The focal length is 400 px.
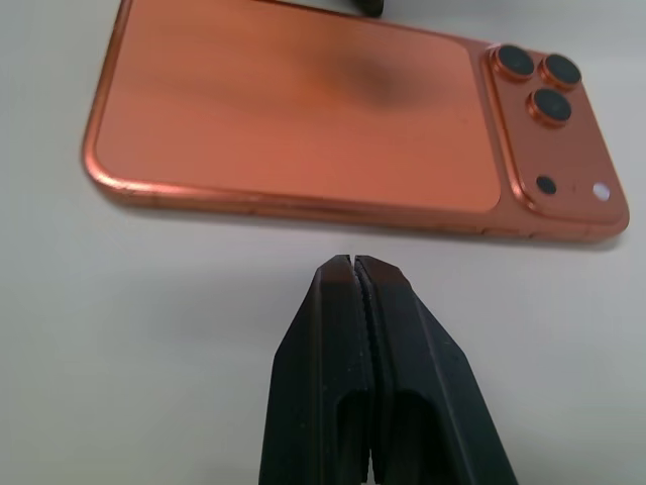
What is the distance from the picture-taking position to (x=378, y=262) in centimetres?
8.3

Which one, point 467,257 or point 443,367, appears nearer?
point 443,367

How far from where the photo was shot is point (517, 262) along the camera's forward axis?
0.124m

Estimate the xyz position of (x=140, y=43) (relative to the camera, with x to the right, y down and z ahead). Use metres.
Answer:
(-0.054, -0.060, 0.120)

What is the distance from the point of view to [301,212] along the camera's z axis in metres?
0.110

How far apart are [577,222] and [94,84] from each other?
0.515 ft

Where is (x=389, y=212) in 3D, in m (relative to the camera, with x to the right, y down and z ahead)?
(0.021, -0.009, 0.115)

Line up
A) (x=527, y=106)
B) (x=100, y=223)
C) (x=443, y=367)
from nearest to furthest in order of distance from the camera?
(x=443, y=367)
(x=100, y=223)
(x=527, y=106)

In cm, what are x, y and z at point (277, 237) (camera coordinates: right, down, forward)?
(-1.1, -0.1, 11.0)

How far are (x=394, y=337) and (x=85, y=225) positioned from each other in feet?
0.279

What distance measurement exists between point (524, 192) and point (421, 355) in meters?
0.090

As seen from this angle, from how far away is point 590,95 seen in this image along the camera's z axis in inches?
6.40

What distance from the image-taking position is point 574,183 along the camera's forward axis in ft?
0.439

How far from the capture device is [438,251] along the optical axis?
119mm

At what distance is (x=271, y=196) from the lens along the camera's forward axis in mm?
109

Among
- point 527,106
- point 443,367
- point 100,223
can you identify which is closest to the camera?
point 443,367

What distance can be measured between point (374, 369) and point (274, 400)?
16 millimetres

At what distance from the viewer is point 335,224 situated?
4.51 inches

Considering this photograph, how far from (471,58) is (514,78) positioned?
18mm

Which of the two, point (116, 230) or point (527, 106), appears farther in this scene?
point (527, 106)

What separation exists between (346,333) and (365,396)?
0.011 metres

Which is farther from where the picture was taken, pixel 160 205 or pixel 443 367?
pixel 160 205

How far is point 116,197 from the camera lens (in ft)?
0.344
